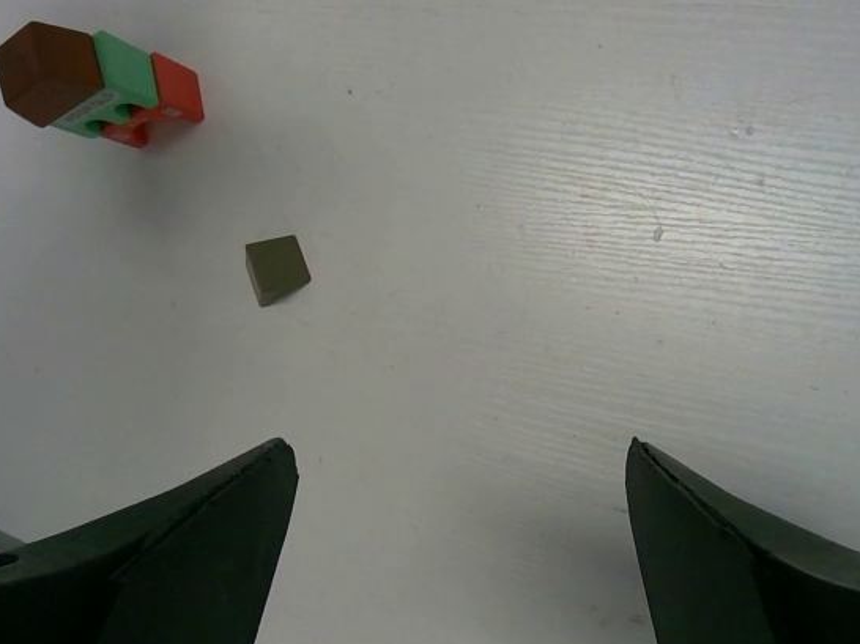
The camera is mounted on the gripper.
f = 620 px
Measured across, the dark brown block at 276,266 comes to 1.2 in.
As the crow flies, the dark brown block at 276,266 to the green slab at 126,66 is 5.1 in.
